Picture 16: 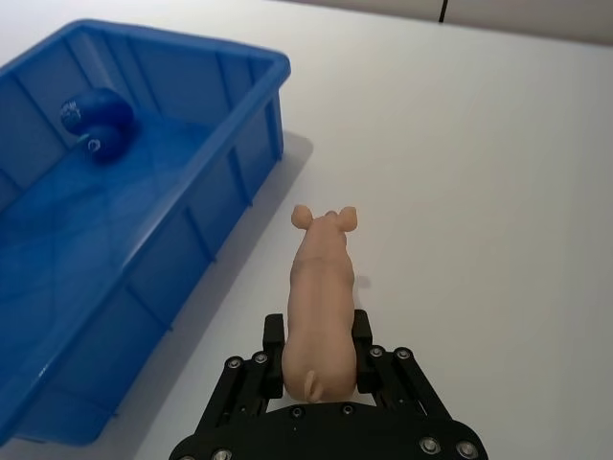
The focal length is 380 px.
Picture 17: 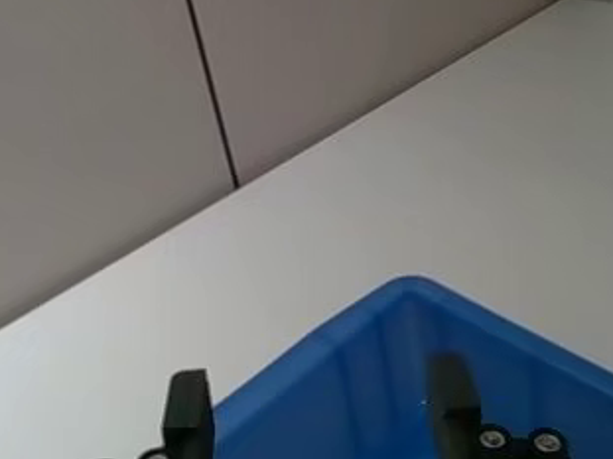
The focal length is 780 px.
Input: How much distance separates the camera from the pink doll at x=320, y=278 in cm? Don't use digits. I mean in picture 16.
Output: sixteen centimetres
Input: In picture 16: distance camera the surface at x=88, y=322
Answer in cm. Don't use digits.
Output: fourteen centimetres
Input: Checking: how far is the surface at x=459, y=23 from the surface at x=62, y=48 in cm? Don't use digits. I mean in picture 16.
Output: thirty-seven centimetres
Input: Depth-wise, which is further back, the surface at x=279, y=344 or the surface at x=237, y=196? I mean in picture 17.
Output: the surface at x=237, y=196
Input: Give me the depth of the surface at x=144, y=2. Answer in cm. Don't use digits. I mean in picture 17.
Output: forty-seven centimetres
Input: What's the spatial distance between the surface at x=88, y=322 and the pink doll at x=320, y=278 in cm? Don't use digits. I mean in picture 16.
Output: nine centimetres
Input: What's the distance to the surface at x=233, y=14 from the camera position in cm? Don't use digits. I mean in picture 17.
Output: fifty-two centimetres
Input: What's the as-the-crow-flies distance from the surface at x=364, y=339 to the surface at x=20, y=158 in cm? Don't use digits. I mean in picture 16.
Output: twenty-six centimetres
